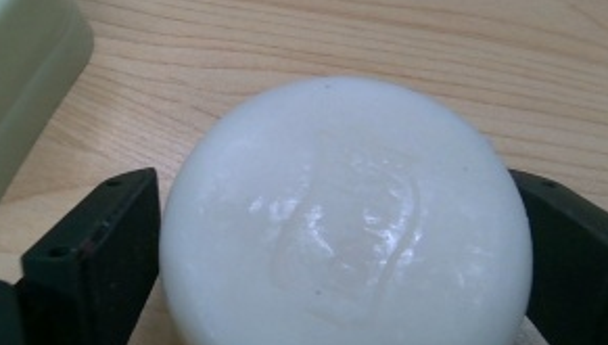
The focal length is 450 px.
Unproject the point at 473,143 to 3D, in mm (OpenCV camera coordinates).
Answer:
(28, -5, 77)

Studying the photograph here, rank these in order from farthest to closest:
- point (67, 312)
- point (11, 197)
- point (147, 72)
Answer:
point (147, 72)
point (11, 197)
point (67, 312)

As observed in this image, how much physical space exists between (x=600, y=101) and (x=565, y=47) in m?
0.021

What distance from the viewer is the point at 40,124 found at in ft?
0.402

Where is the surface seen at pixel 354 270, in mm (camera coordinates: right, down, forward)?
(7, 14, 66)

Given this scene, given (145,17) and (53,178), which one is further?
(145,17)

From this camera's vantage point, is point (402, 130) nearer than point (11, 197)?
Yes

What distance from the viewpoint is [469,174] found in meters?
0.074

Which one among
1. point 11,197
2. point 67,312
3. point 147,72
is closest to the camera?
point 67,312

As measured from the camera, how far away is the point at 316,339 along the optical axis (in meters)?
0.062

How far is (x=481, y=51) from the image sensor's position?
0.141m

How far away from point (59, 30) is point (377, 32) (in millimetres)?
92

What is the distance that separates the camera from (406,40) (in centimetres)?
14.2

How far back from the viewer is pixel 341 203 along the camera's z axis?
0.070 metres

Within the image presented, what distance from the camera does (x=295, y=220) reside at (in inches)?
2.72

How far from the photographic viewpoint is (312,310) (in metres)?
0.064

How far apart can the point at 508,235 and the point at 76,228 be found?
67 mm

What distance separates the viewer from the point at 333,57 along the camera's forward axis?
0.454 ft

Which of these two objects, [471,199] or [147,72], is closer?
[471,199]

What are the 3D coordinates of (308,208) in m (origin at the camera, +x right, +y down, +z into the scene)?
(0.001, 0.005, 0.070)

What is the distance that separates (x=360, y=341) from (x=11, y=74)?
0.342ft

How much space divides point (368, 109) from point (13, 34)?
8.9 centimetres

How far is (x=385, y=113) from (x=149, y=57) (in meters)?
0.088
